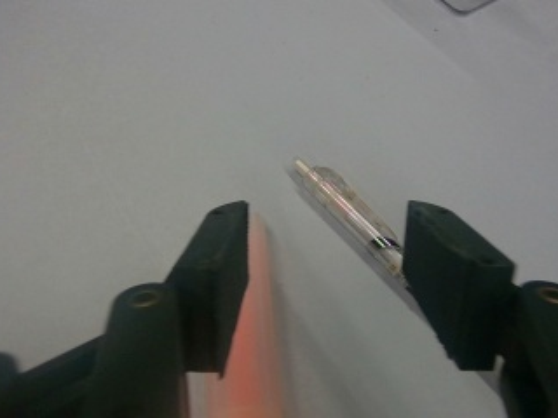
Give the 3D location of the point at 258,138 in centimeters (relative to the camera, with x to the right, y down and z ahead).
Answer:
(-1.0, -3.6, 19.6)

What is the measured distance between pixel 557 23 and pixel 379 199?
0.197 m

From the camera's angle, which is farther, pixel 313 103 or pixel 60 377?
pixel 313 103

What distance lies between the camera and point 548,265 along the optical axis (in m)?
0.169

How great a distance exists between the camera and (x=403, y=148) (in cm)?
19.6

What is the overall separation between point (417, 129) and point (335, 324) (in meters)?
0.114

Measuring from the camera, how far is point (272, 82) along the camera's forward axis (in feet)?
0.702

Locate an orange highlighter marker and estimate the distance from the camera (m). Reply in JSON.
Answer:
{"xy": [251, 331], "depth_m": 0.140}

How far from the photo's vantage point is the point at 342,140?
0.197m

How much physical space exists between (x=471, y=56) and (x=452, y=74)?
0.023 metres

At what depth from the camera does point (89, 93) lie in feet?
0.679

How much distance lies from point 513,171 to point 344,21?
0.451 ft

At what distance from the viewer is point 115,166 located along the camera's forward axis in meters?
0.187

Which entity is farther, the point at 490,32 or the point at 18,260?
the point at 490,32

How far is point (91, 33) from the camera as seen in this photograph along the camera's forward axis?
22.7 centimetres

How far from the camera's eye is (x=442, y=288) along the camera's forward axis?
0.080m

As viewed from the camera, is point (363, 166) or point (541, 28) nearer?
point (363, 166)

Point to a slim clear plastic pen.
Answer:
(347,209)

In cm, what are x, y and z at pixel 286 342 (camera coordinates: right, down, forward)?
(0.3, 5.4, 15.2)
